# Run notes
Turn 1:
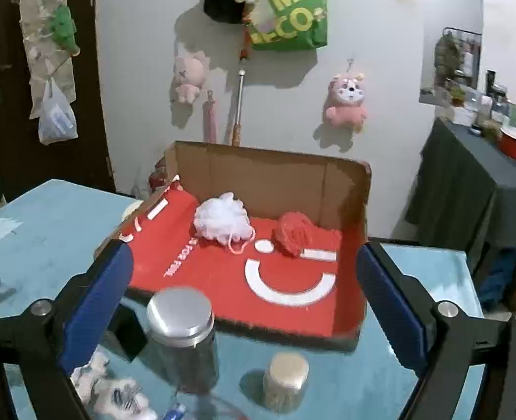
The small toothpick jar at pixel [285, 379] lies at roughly 238 millimetres from the camera.
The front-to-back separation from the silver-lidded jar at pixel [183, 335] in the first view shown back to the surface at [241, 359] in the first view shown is 111 millimetres.
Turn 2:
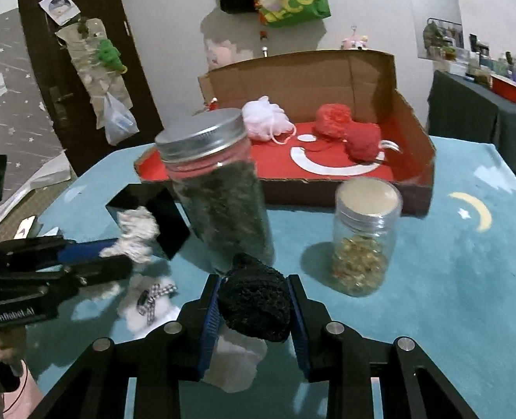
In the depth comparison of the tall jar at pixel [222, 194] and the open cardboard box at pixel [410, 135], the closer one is the tall jar.
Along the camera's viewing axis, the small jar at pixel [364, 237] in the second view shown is 127 millimetres out.
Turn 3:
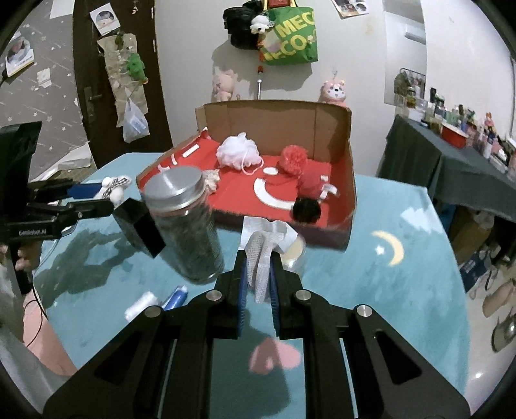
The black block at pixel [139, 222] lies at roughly 217 millimetres from the camera.
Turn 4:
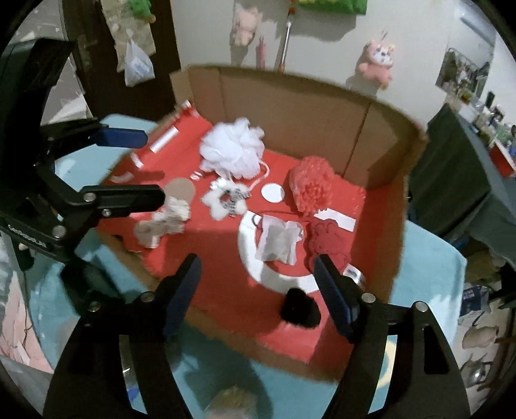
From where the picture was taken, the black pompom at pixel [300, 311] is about 159 millimetres away.
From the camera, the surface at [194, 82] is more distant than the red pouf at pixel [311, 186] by 56 millimetres.
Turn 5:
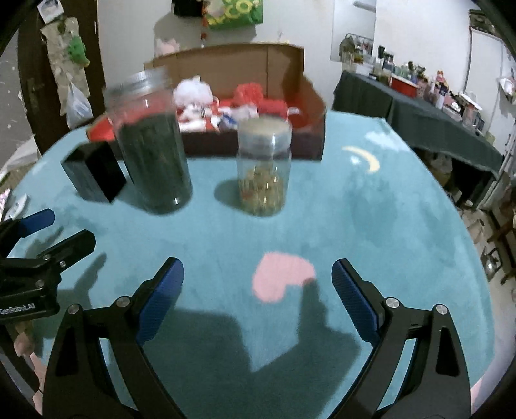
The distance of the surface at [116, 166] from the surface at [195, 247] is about 146 millimetres.
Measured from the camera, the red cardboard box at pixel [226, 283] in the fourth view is 205 millimetres away.
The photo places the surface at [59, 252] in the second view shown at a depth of 142 millimetres.
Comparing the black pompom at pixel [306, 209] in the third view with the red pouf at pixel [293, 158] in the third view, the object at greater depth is the red pouf.
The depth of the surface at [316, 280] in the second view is 179 millimetres.
